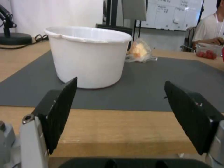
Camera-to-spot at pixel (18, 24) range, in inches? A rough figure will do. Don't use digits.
twenty-eight inches
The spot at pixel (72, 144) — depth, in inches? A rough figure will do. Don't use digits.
seven inches
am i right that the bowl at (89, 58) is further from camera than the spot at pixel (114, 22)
no
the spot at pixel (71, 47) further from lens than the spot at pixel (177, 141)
yes
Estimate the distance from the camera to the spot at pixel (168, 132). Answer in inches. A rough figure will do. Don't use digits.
eight inches
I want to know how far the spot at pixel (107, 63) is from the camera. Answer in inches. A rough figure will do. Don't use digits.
ten inches
